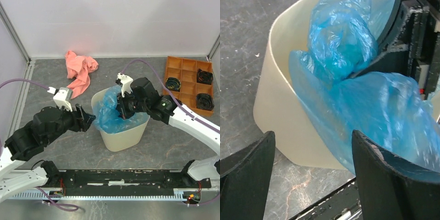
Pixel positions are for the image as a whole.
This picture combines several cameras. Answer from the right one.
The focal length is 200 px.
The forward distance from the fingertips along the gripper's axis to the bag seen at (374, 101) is 3.8 centimeters.
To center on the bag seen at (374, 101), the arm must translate right.
